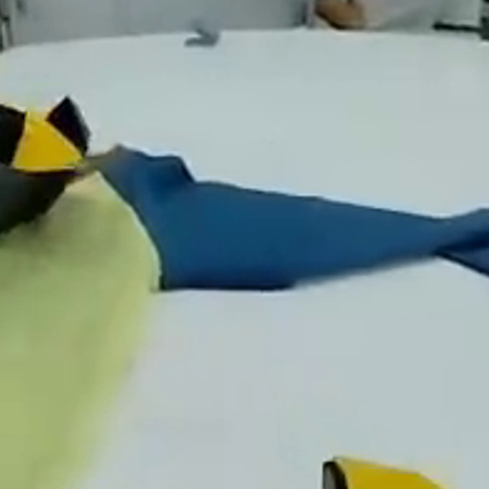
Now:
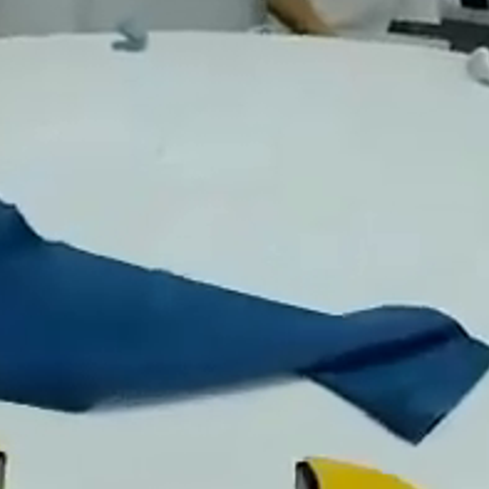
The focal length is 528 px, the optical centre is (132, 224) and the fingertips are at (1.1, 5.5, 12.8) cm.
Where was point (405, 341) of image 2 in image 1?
out of view
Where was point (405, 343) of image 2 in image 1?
out of view
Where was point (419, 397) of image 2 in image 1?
out of view
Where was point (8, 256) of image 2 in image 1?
[172, 196]
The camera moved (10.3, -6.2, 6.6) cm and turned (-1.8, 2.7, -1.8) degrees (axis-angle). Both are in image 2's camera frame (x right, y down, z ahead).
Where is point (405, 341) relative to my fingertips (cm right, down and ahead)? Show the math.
Same point in image 1: out of view, so can't triangulate
Estimated depth ≈ 26.0 cm
Right of the camera ≈ 15.2 cm
Down from the camera ≈ 6.5 cm
Offset = (right, down, depth) - fingertips = (15.2, 6.5, 26.0) - (1.1, 5.5, 12.8) = (14.1, 1.0, 13.2) cm
Between the fingers? no
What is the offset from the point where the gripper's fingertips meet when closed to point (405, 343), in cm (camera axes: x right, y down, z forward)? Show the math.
Same point in image 1: out of view, so can't triangulate
Estimated depth ≈ 26.0 cm
Right of the camera ≈ 15.2 cm
Down from the camera ≈ 6.6 cm
Offset = (right, down, depth) - fingertips = (15.2, 6.6, 26.0) - (1.1, 5.5, 12.8) = (14.1, 1.1, 13.2) cm
Between the fingers? no
